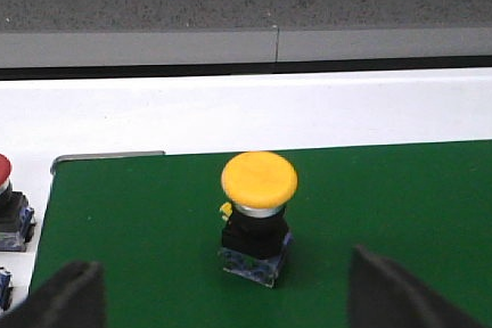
1. Tell me the width of the yellow button located at (257, 179) in the real world. I need it in centimetres. Tell me briefly.
roughly 3.8 centimetres
2. How far is the yellow button located at (257, 179) from me, looking through this camera (centimetres)? Tell me briefly.
About 28.1 centimetres from the camera.
